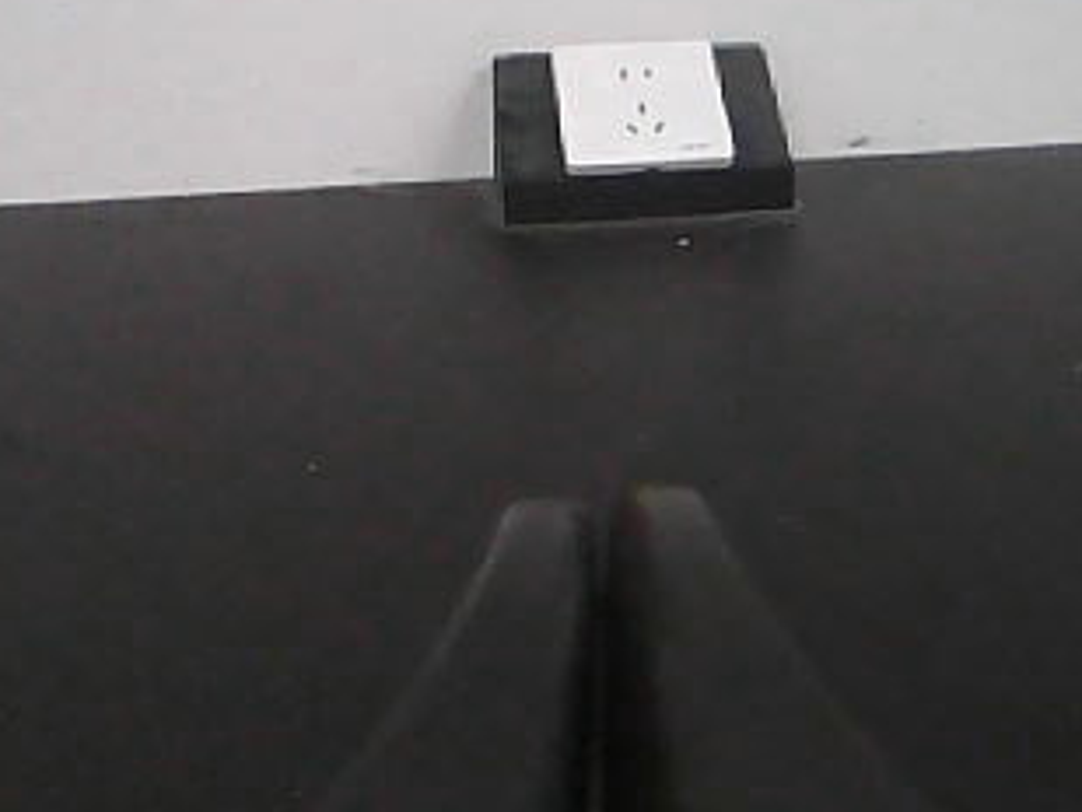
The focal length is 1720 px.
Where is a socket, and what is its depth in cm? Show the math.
Position in the image: (639, 131)
Endpoints: (556, 110), (721, 102)
Size in pixels = sqrt((721 - 556)^2 + (110 - 102)^2) = 165 px
Real size: about 8.5 cm
Distance = focal length * real size / size in pixels = 1720 * 8.5 / 165 = 88.6 cm
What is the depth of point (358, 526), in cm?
56.6
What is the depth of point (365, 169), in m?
0.93
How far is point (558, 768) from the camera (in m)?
0.08
